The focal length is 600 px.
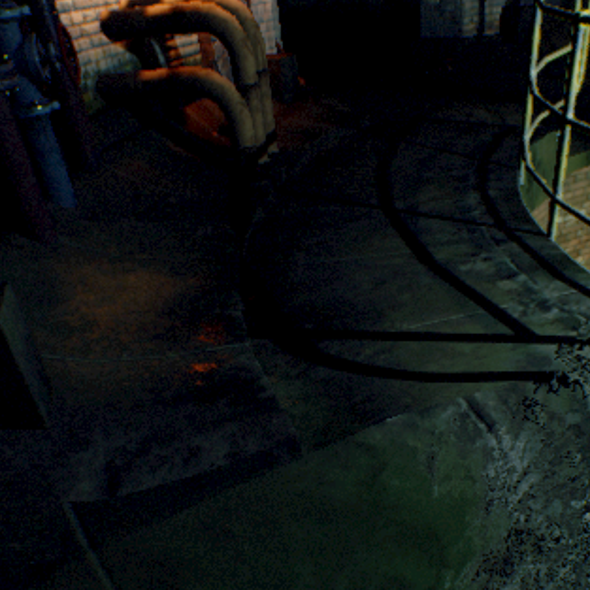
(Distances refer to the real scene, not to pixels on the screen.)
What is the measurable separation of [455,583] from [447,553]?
0.13 meters

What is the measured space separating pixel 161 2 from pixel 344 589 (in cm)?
530

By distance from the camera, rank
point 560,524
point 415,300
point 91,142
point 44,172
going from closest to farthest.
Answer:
point 560,524 < point 415,300 < point 44,172 < point 91,142

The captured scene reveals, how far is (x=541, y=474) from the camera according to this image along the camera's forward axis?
2175 mm

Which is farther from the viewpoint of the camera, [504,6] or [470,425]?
[504,6]

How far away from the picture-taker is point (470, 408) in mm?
2488

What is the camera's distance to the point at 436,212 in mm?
4529

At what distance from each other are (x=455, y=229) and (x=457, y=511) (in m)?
2.52

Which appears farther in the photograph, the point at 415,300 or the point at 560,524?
the point at 415,300

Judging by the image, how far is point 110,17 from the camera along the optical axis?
18.2 feet

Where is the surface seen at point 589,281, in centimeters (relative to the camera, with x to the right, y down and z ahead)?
(163, -5, 333)

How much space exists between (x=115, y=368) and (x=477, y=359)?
1.67 metres

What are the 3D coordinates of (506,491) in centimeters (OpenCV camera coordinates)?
(79, 73, 212)

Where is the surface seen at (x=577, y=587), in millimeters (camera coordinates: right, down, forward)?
(954, 984, 1865)

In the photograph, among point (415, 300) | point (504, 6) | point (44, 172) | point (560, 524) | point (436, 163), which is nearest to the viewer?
point (560, 524)

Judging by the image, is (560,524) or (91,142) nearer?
(560,524)

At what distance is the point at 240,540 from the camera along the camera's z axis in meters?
2.02

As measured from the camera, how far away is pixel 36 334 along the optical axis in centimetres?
288

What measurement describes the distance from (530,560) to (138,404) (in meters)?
1.64

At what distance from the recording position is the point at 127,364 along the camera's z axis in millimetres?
2781

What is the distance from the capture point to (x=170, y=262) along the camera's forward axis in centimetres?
387

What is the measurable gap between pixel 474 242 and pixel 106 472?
2797 mm

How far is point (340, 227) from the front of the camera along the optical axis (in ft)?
14.7
